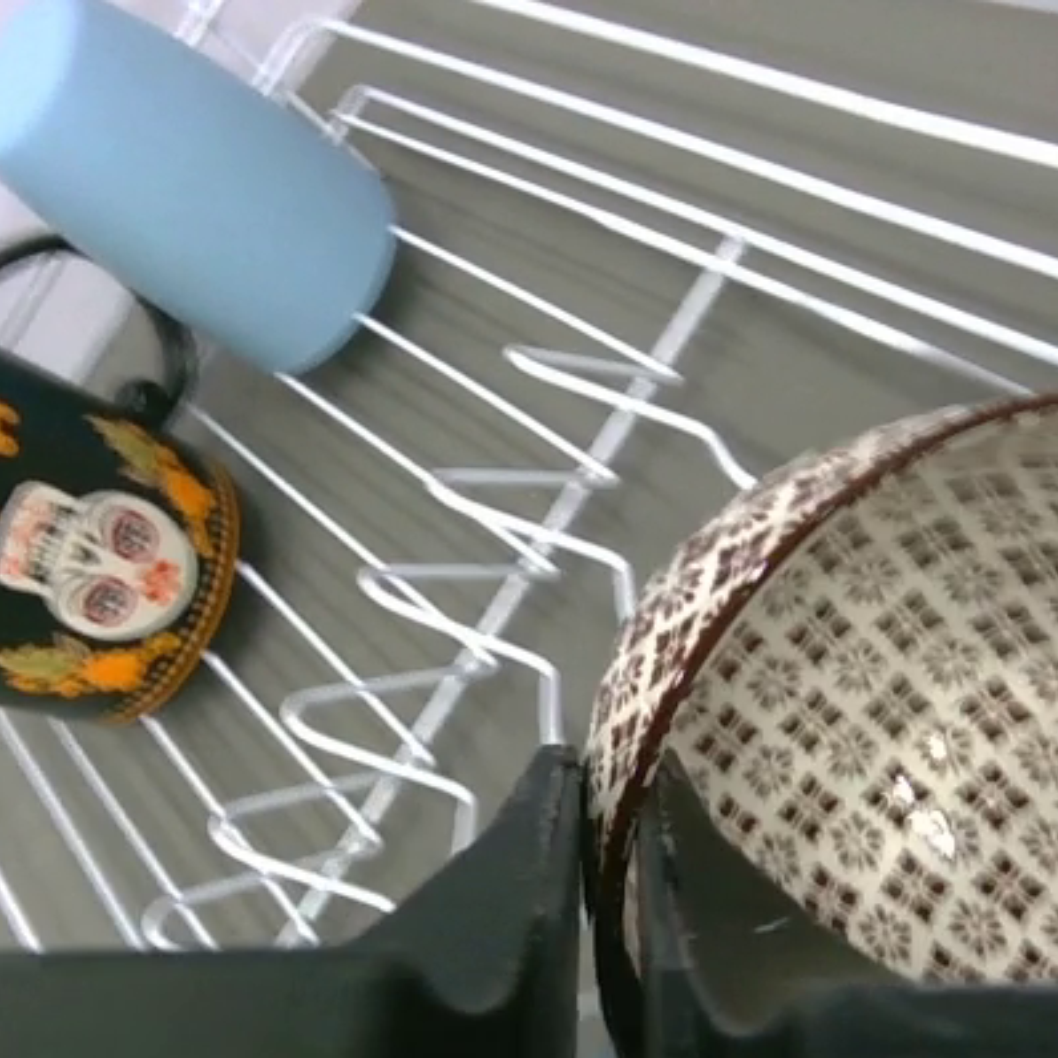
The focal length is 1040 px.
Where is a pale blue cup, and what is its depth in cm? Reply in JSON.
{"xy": [182, 179], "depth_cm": 28.4}
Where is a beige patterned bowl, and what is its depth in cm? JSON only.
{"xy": [974, 671], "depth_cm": 17.4}
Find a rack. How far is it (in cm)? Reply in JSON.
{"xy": [514, 112], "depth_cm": 34.9}
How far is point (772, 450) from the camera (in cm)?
26.8
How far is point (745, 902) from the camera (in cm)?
8.9
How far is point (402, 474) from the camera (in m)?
0.33
